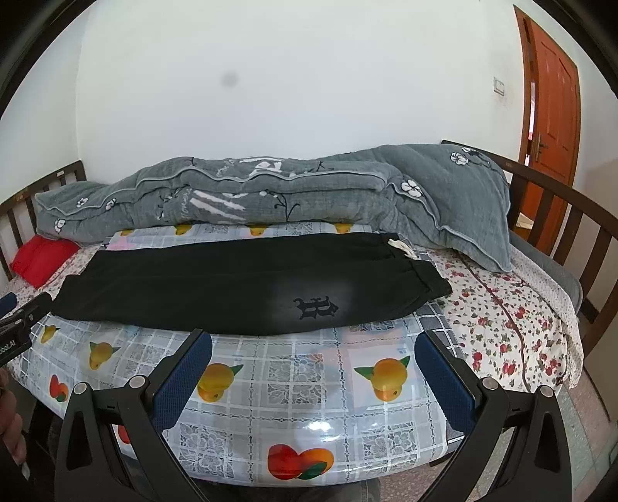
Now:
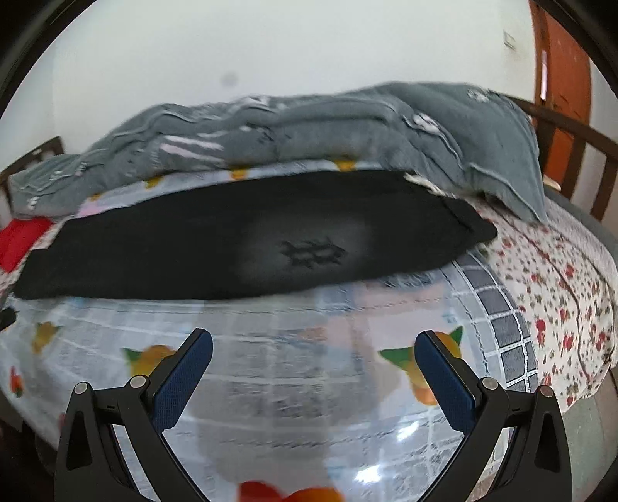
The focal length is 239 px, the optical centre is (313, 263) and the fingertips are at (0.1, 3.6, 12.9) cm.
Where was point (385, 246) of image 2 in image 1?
[364, 303]
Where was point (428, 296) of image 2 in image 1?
[389, 336]
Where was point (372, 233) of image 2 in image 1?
[357, 293]
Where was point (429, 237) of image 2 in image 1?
[396, 296]
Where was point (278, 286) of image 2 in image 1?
[293, 329]
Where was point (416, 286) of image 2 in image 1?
[383, 329]
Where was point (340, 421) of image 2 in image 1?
[331, 406]
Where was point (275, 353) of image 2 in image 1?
[294, 368]
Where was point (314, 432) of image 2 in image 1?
[316, 412]
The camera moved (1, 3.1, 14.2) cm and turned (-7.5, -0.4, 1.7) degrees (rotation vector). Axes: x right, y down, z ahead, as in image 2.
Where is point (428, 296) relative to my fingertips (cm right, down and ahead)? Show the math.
Match in image 1: (389, 336)
Lens distortion: small
With the camera's turn undone = (389, 336) rotated by (7.5, 0.4, -1.7) degrees = (390, 301)
Parallax in x = 390 - 428 = -38 px
Pixels from centre = 390 - 313 = 77 px
Depth = (focal length * move right - pixels from centre * move ahead) / parallax = (239 * 1 - 77 * 14.2) / (-38) = (239 - 1093.4) / (-38) = -854.4 / (-38) = 22.5 cm
Right of the camera ~ 11.9 cm
Down from the camera ~ 3.5 cm
Offset = (right, down, depth) - fingertips = (11.9, 3.5, 22.5) - (0.1, 3.6, 12.9) = (11.8, -0.1, 9.6) cm
Between the fingers? no
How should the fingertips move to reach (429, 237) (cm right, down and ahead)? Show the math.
Match in image 1: (396, 296)
Lens distortion: too large to triangulate
Depth ~ 26.4 cm
Right of the camera ~ 14.0 cm
Down from the camera ~ -3.1 cm
Offset = (right, down, depth) - fingertips = (14.0, -3.1, 26.4) - (0.1, 3.6, 12.9) = (13.9, -6.7, 13.5) cm
Between the fingers? no
